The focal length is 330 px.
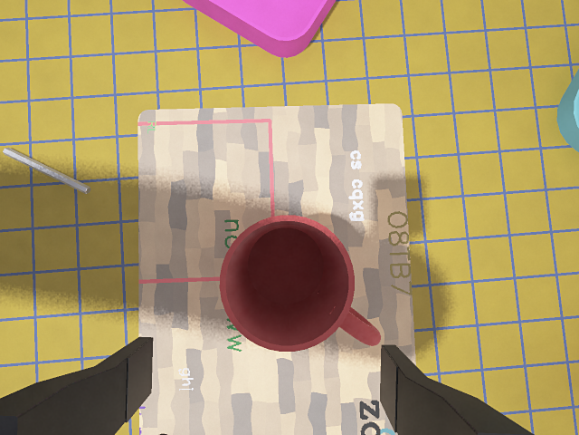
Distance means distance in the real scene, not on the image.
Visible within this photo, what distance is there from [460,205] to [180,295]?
0.801 ft

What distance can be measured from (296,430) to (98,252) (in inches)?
8.47

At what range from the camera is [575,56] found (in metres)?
0.290

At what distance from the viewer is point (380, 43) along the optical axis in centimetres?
28.8

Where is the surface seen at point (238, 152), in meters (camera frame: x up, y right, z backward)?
(0.054, -0.043, -0.279)

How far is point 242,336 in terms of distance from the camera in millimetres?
269

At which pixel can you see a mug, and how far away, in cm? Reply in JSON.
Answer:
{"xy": [290, 285], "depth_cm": 26.9}

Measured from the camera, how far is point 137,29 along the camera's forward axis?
0.933ft

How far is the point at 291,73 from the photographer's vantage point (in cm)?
28.5

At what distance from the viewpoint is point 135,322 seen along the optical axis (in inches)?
10.58

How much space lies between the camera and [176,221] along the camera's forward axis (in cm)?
27.4

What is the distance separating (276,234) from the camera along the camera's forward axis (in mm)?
271

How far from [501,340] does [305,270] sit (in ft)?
0.564

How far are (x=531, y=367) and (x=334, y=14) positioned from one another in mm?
339

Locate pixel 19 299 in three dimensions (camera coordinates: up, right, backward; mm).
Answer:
(-66, -218, -268)
